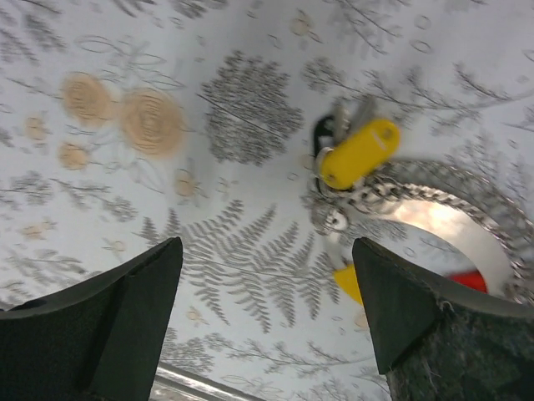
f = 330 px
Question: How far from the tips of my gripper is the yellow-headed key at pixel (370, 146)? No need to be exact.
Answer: 0.08 meters.

